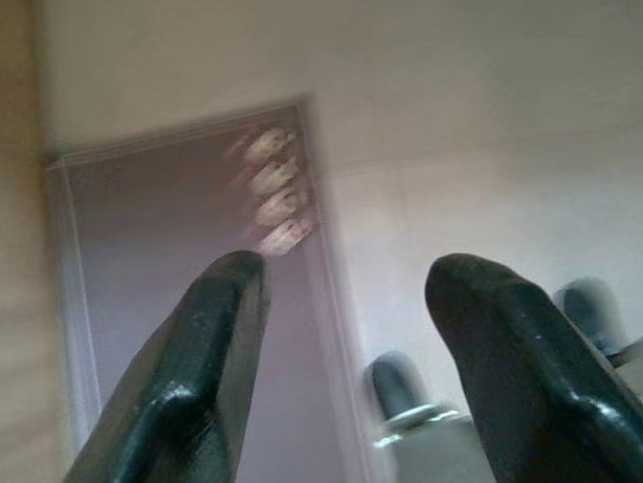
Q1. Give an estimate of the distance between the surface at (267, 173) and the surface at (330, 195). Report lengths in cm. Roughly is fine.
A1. 10 cm

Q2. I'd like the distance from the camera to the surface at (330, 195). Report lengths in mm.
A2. 643 mm

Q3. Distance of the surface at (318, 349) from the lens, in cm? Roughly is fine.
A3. 64 cm

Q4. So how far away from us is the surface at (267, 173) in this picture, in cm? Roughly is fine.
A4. 65 cm

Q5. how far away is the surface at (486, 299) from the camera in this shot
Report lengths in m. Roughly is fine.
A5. 0.07 m

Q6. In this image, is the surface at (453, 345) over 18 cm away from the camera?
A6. no

